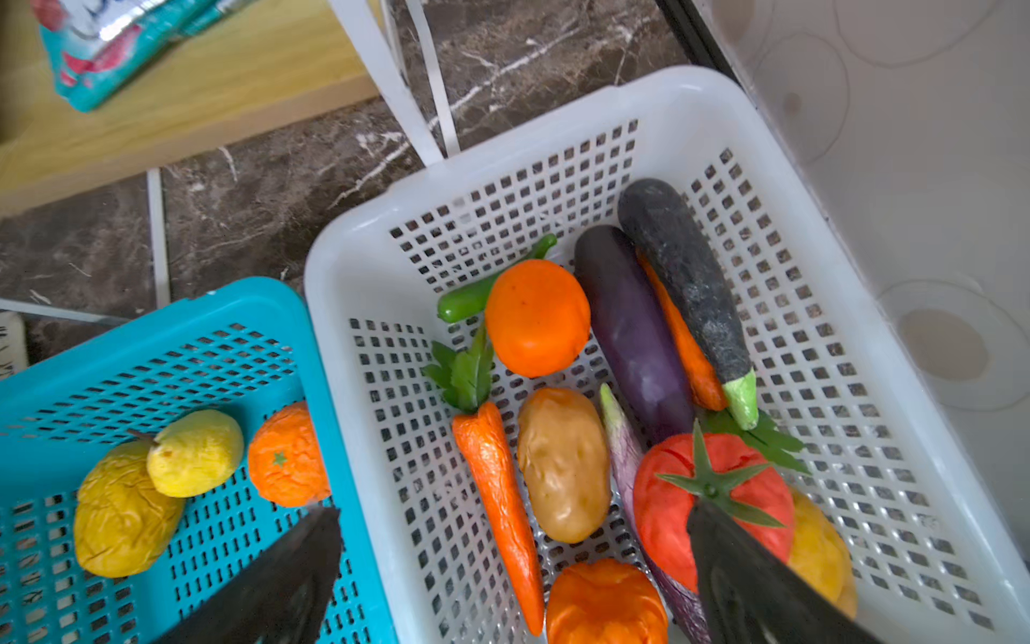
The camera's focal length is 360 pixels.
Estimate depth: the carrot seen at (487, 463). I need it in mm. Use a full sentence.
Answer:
From the viewpoint of this photo, the carrot seen at (487, 463) is 239mm away.
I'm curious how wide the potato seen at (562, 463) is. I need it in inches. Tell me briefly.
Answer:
Measured across, the potato seen at (562, 463) comes to 2.2in.
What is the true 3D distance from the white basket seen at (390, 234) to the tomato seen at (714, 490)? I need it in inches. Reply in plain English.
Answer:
Straight-line distance, the white basket seen at (390, 234) to the tomato seen at (714, 490): 8.6in.
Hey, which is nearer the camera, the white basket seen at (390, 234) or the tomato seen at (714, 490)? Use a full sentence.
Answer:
Comparing how far the white basket seen at (390, 234) and the tomato seen at (714, 490) are from the camera, the nearer is the tomato.
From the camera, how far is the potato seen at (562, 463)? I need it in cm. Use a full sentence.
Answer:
In camera coordinates, the potato seen at (562, 463) has a depth of 21.5cm.
